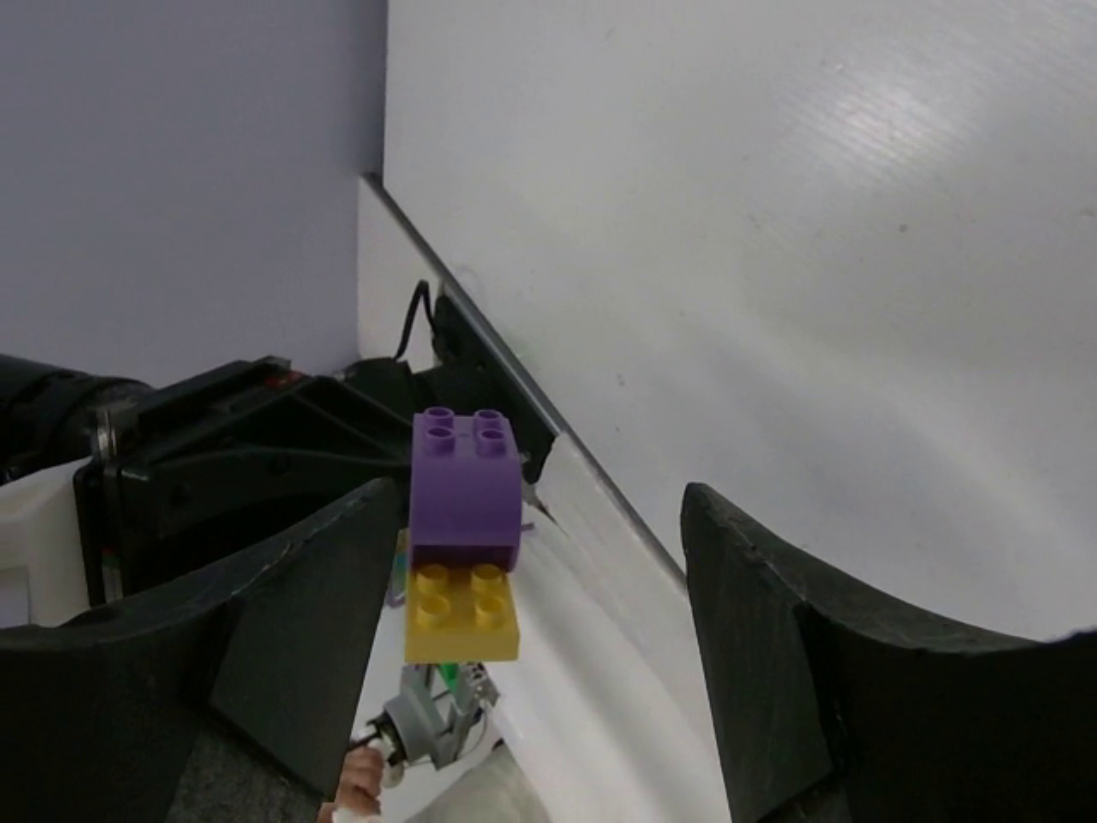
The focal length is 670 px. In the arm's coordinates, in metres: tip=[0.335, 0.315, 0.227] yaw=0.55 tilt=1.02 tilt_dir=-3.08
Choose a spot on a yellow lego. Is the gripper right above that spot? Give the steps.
Yellow lego: pixel (463, 621)
Where the gripper would land: (991, 318)
Offset right in the image ≈ -0.021 m
Offset up in the image ≈ -0.050 m
Image right, in the arm's axes = (cos(yaw), sin(yaw)) = (cos(0.55), sin(0.55)) = (0.853, 0.523)
Image up, in the arm's axes = (-sin(yaw), cos(yaw)) = (-0.523, 0.853)
Move = offset right * image right + offset up * image up = -0.021 * (0.853, 0.523) + (-0.050) * (-0.523, 0.853) = (0.008, -0.054) m
Target = tip + move = (0.335, 0.315) + (0.008, -0.054) = (0.343, 0.261) m
Length of the move = sqrt(0.008^2 + (-0.054)^2) = 0.055 m
Lined up (within 0.02 m)? 0.055 >= 0.02, so no
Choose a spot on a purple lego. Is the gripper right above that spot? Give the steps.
Purple lego: pixel (467, 467)
Where the gripper would land: (991, 318)
Offset right in the image ≈ -0.046 m
Offset up in the image ≈ -0.019 m
Image right, in the arm's axes = (cos(yaw), sin(yaw)) = (cos(0.55), sin(0.55)) = (0.853, 0.523)
Image up, in the arm's axes = (-sin(yaw), cos(yaw)) = (-0.523, 0.853)
Move = offset right * image right + offset up * image up = -0.046 * (0.853, 0.523) + (-0.019) * (-0.523, 0.853) = (-0.029, -0.040) m
Target = tip + move = (0.335, 0.315) + (-0.029, -0.040) = (0.306, 0.275) m
Length of the move = sqrt((-0.029)^2 + (-0.040)^2) = 0.049 m
Lined up (within 0.02 m)? 0.049 >= 0.02, so no
